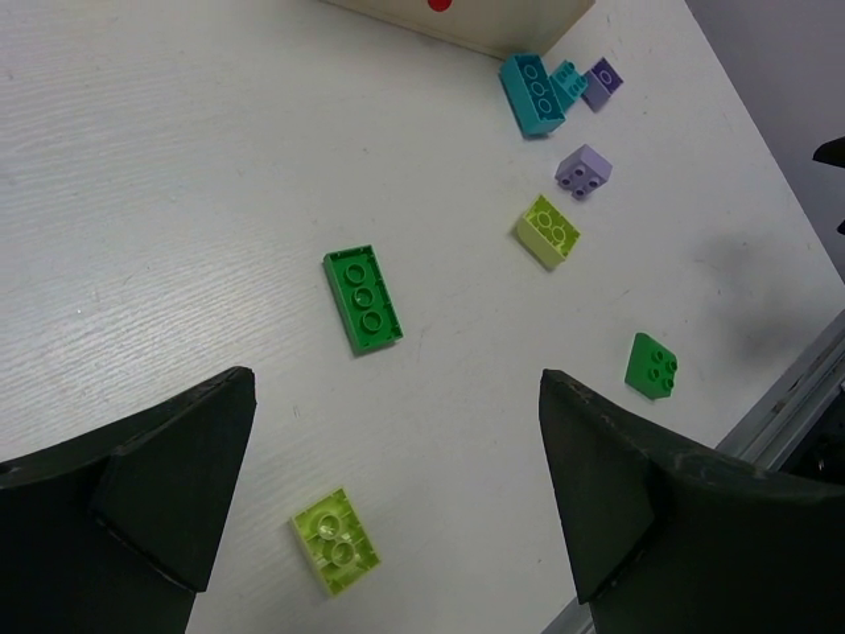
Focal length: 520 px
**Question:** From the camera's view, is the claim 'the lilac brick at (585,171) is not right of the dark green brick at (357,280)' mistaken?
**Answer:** yes

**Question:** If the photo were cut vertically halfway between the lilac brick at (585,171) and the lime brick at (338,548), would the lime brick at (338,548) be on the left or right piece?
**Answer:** left

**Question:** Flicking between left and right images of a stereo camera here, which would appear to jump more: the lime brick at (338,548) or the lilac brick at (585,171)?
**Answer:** the lime brick

